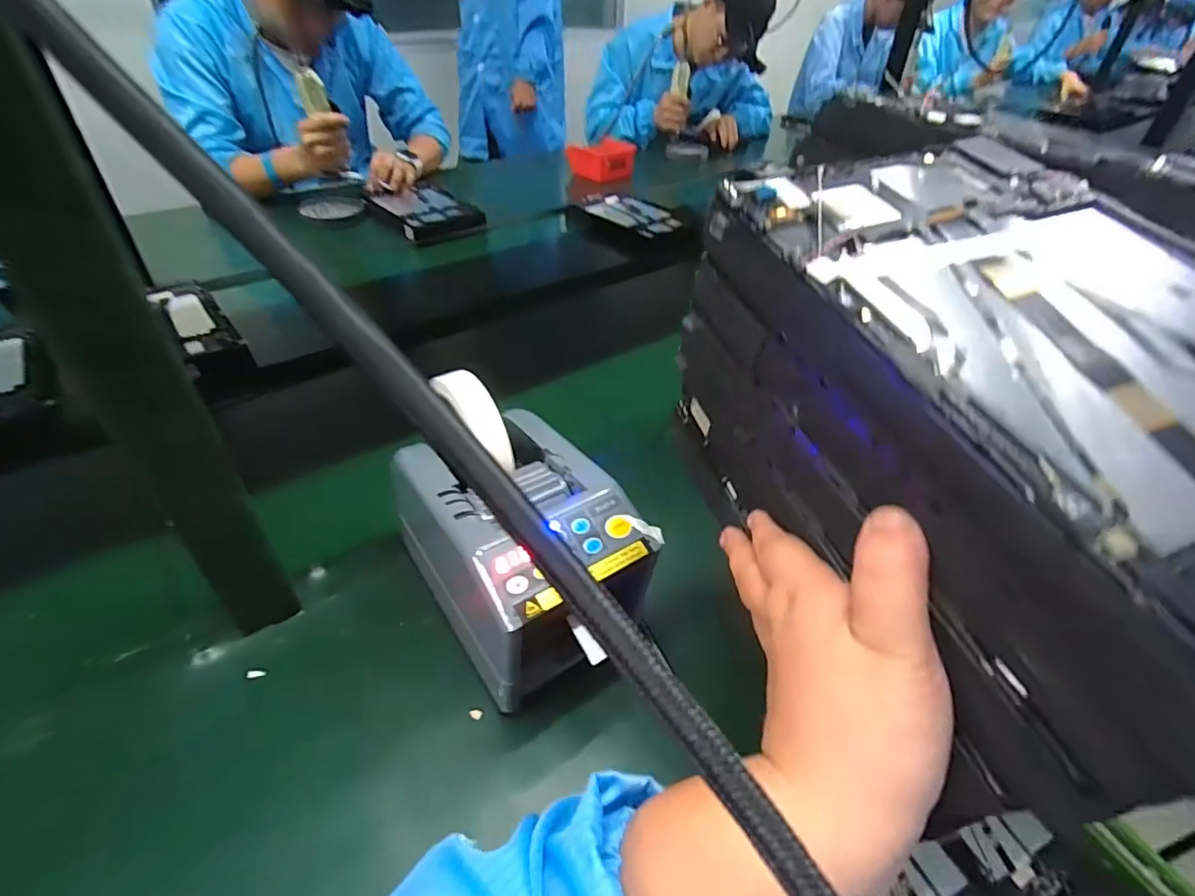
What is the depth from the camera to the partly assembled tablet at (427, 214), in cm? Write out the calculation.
Opposite edges: (366, 197), (487, 222)
Actual size across the view ≈ 23.7 cm
Size in pixels = √((487 - 366)² + (222 - 197)²) = 124 px
Focal length ≈ 570 px
Distance = focal length · actual size / size in pixels = 570 · 23.7 / 124 = 108.9 cm
